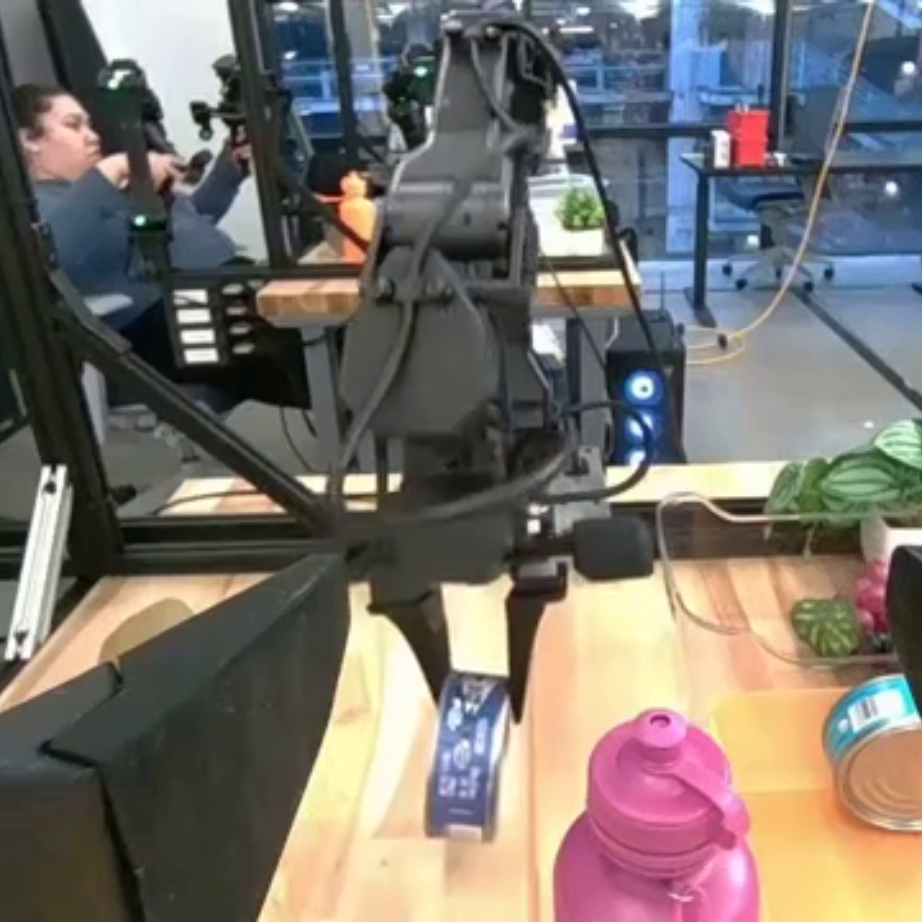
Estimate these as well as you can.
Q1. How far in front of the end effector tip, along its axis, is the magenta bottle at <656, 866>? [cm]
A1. 9.8

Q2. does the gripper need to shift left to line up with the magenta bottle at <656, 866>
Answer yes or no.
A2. no

